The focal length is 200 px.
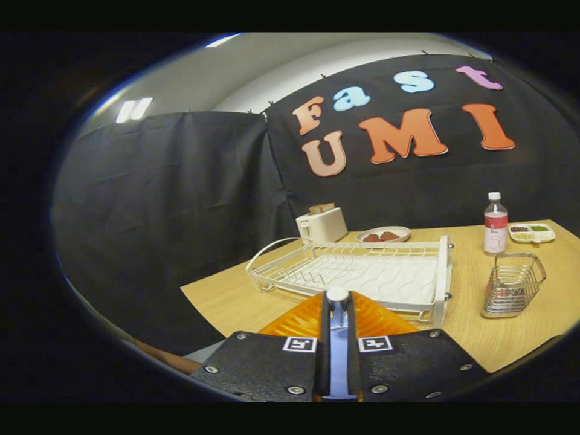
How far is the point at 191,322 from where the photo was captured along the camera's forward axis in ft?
2.962

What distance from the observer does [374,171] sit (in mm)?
790

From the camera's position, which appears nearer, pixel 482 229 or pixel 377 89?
pixel 482 229

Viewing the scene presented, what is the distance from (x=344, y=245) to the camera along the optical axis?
1.798 feet

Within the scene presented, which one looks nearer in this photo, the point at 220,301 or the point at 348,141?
the point at 220,301

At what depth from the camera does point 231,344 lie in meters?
0.066

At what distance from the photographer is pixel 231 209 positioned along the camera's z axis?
3.779 ft

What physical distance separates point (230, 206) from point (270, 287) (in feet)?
2.584

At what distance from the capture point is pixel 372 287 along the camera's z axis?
13.87 inches

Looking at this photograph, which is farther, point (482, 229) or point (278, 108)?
point (278, 108)

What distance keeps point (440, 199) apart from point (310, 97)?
36.22 inches

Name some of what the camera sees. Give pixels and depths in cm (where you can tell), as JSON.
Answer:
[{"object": "white wire dish rack", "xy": [362, 272]}, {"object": "small white divided tray", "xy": [531, 232]}, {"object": "metal spoon", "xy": [337, 299], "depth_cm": 11.3}, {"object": "clear plastic bottle", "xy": [495, 223]}, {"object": "white toaster", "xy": [321, 225], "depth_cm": 70.3}, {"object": "orange ribbed plate", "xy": [296, 319], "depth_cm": 9.7}]

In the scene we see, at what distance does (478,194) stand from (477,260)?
0.374m

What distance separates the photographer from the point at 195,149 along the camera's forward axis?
1.036m

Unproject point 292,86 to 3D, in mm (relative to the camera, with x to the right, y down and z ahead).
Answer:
(-45, -1003, 1055)

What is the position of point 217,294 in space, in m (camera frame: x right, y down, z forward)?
(-0.222, 0.247, 0.509)

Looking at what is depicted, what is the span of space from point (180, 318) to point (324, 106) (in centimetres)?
154.9

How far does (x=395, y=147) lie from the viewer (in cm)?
68.7
